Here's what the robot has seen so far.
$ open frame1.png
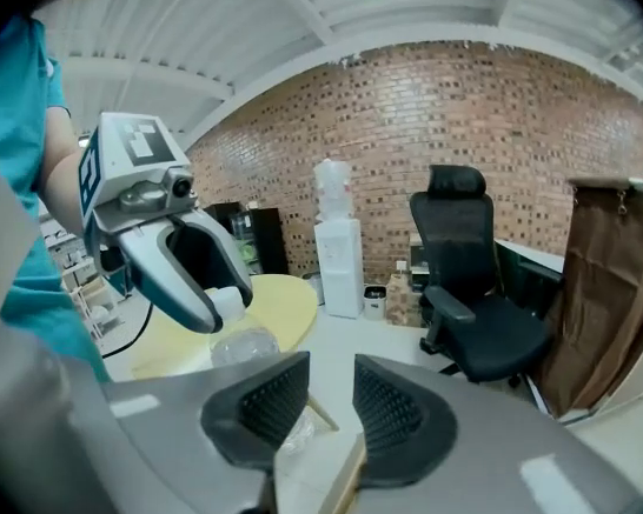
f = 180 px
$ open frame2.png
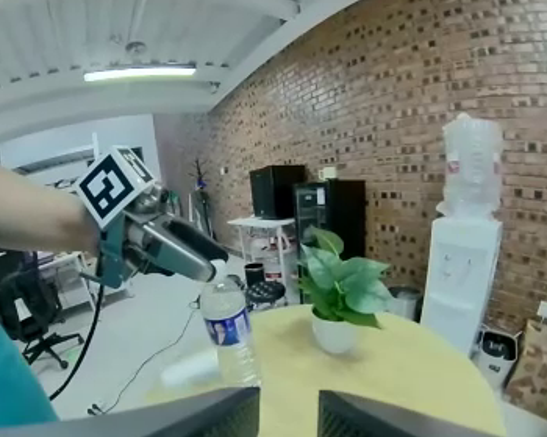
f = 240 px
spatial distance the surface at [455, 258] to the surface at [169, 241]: 1.165 meters
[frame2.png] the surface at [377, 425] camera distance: 0.053 meters
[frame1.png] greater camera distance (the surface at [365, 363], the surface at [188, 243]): the surface at [188, 243]
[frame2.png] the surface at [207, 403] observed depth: 0.075 meters
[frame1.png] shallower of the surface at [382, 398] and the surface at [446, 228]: the surface at [382, 398]
